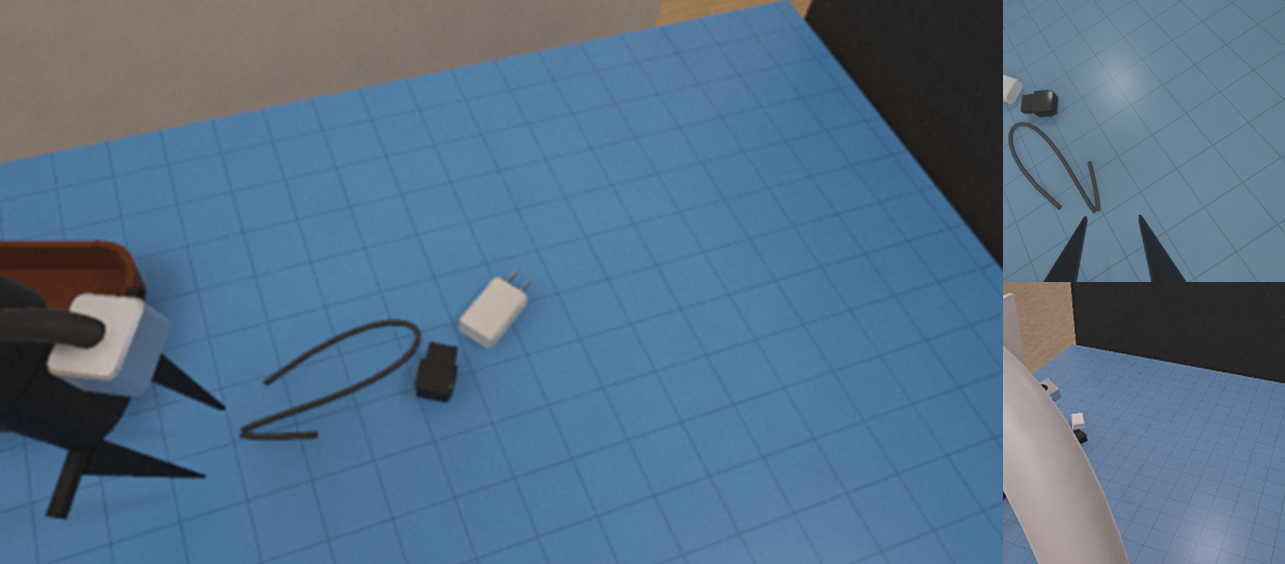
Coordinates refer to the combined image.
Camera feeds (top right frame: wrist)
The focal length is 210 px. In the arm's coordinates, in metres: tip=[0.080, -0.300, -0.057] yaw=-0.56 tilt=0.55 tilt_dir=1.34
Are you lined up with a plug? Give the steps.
Plug: pixel (1040, 103)
Going straight down, the gripper lands at: (1120, 216)
Error right in the image: about -0.085 m
Error up in the image: about 0.122 m
Image right, in the arm's axes = (cos(yaw), sin(yaw)) = (cos(-0.56), sin(-0.56)) = (0.847, -0.531)
Image up, in the arm's axes = (-sin(yaw), cos(yaw)) = (0.531, 0.847)
Move = error right * image right + error up * image up = -0.085 * (0.847, -0.531) + 0.122 * (0.531, 0.847) = (-0.007, 0.148) m
Target = tip + move = (0.080, -0.300) + (-0.007, 0.148) = (0.073, -0.152) m
Distance to move = sqrt((-0.007)^2 + 0.148^2) = 0.148 m
Lined up (within 0.02 m)? 0.148 >= 0.02, so no
